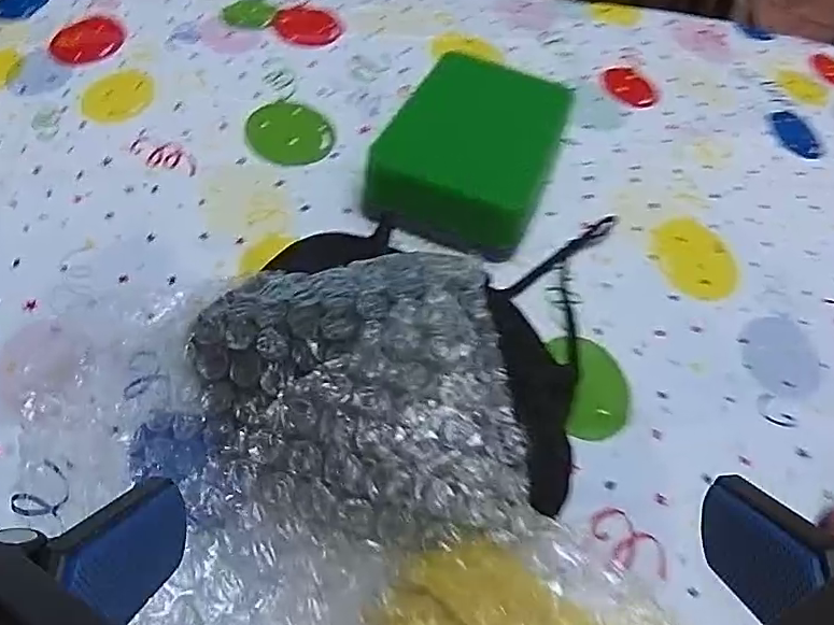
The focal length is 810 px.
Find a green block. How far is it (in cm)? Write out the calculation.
Location: (462, 165)
Opposite edges: (386, 126), (546, 179)
Size in pixels = sqrt((546 - 386)^2 + (179 - 126)^2) = 169 px
True size: about 7.1 cm
Depth = focal length * true size / size in pixels = 810 * 7.1 / 169 = 34.0 cm
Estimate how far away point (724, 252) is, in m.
0.36
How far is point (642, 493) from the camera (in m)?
0.27
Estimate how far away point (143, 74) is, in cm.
38.9
